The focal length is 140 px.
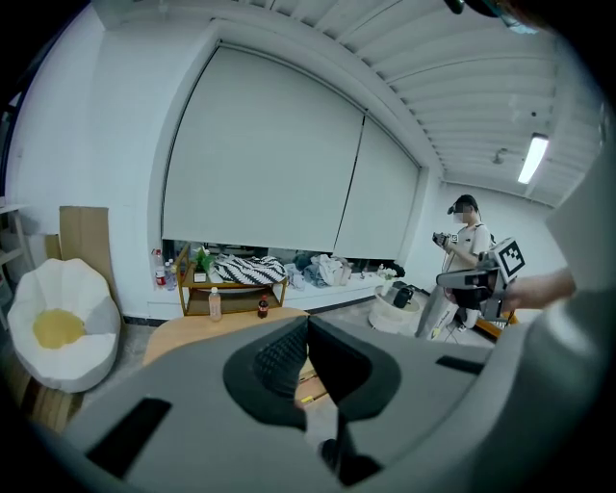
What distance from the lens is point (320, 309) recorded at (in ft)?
5.696

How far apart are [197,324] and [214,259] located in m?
0.418

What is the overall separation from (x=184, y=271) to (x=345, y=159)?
179.5 cm

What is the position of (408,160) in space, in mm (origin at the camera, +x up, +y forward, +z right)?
(1535, 2014, 1742)

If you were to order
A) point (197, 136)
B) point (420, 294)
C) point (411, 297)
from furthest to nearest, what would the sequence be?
1. point (420, 294)
2. point (411, 297)
3. point (197, 136)

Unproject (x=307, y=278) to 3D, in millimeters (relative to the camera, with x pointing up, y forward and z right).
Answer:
(-360, 1683, -13)

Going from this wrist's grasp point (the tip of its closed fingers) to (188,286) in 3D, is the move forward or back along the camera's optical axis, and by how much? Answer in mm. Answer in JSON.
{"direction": "forward", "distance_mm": 550}

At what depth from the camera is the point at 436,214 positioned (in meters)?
2.721

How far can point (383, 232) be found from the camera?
2175 millimetres

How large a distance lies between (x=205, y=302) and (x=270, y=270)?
1.771 feet

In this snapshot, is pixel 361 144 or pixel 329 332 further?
pixel 361 144

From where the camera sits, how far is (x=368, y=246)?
6.868ft

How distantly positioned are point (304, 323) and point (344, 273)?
65.91 inches

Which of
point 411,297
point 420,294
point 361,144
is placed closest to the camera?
point 411,297

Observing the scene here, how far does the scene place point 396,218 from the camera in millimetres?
2251

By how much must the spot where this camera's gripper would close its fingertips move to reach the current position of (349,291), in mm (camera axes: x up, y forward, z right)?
(-535, 1785, 553)

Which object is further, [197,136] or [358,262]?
[358,262]

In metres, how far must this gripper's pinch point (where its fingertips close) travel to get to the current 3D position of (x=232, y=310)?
0.974

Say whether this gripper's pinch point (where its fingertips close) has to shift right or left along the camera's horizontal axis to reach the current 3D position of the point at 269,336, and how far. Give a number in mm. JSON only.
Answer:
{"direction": "left", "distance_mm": 31}

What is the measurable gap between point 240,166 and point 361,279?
6.746 feet

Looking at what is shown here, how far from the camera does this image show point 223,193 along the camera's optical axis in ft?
3.371

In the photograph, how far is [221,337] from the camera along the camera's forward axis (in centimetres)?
7.0

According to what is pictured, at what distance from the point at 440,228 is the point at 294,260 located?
3381 millimetres

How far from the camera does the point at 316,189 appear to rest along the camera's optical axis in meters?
1.406

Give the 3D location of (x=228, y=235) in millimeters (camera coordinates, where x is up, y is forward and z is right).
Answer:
(109, 1151, -685)

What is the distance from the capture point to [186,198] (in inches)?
35.45
